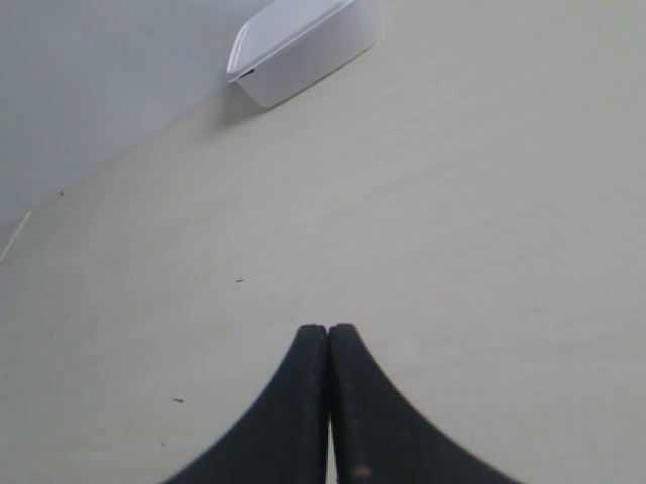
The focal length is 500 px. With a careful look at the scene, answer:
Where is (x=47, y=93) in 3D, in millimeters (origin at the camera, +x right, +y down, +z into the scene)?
(-427, -203, 784)

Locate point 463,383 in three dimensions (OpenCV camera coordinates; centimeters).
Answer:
(7.5, 8.4, 26.3)

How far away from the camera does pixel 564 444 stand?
0.219 m

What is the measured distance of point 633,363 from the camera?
0.223 m

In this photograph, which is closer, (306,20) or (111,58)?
(306,20)

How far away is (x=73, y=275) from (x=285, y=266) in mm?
401

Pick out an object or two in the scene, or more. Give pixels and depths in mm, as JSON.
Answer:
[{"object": "white container", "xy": [303, 45], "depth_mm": 531}]

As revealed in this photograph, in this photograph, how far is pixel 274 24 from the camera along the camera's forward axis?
0.574 metres

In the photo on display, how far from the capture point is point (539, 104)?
1.140 ft

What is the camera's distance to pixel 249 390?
0.355m

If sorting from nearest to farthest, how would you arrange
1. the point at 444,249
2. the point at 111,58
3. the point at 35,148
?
the point at 444,249 < the point at 111,58 < the point at 35,148

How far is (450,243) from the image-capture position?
0.323 m

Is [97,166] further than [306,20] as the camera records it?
Yes

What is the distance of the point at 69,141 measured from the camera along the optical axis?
2.832ft

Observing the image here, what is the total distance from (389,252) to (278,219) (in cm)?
14.2

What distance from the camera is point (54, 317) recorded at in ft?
2.067

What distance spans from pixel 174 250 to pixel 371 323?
0.297 m

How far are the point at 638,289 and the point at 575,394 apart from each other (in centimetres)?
5.9
